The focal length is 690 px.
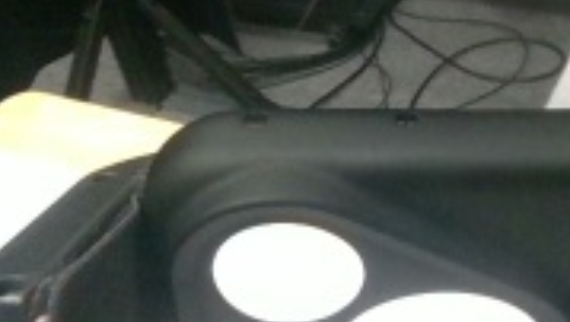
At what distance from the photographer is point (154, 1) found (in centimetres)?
159.6

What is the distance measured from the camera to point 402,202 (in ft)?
0.25

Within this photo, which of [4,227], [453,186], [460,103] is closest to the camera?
[453,186]

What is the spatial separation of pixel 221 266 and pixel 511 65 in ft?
5.42

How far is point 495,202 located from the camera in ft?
0.25

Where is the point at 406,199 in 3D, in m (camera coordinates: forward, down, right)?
(0.076, 0.004, 0.014)

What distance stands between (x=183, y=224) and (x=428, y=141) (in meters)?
0.03

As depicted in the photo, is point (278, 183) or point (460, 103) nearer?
point (278, 183)

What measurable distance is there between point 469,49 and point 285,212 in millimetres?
1716

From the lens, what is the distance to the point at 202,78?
1.74 metres

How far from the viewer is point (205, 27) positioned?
1635 millimetres

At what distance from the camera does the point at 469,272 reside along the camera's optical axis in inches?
3.14

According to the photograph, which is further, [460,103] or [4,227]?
[460,103]

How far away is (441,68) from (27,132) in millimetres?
1208

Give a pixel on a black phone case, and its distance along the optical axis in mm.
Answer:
(460, 314), 83 mm

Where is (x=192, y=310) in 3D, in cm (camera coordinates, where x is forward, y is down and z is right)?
(8.8, 1.8, -1.1)

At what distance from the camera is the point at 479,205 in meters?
0.08

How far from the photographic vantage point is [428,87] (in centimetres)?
161.6
